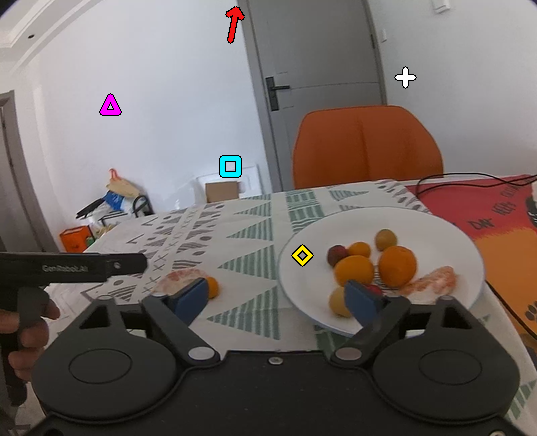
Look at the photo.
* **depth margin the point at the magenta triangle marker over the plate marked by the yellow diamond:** 1.2 m
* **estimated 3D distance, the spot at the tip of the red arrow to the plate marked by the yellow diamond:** 1.8 m
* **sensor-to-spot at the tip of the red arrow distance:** 1.2 m
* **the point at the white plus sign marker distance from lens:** 1.1 m
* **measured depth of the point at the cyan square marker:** 1.7 m
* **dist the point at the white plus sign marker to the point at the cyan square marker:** 1.3 m
